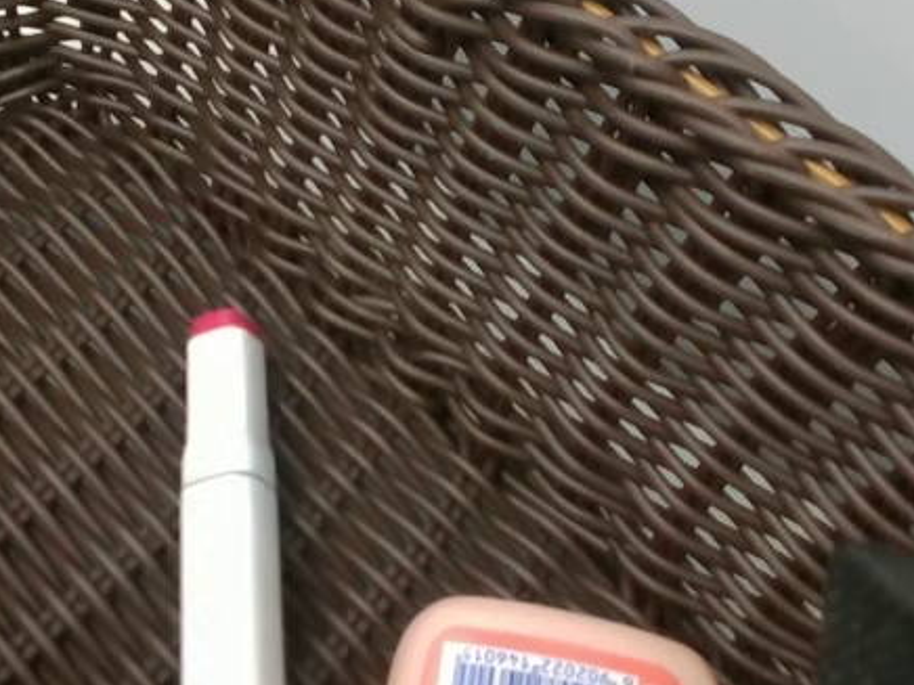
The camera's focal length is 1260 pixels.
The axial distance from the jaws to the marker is 4 inches.
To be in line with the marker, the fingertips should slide 1 inch left.
